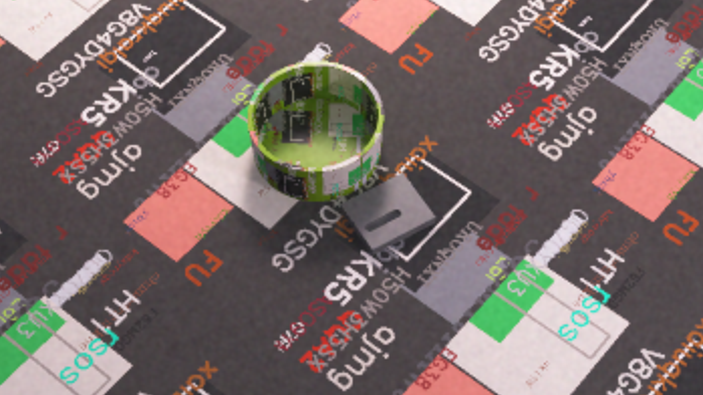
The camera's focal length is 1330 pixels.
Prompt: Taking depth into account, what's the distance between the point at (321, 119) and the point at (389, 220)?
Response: roughly 11.7 cm

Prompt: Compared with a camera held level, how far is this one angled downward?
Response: roughly 57°

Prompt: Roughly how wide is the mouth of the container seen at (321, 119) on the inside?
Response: roughly 10.3 cm

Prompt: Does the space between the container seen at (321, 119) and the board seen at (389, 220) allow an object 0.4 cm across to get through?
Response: yep

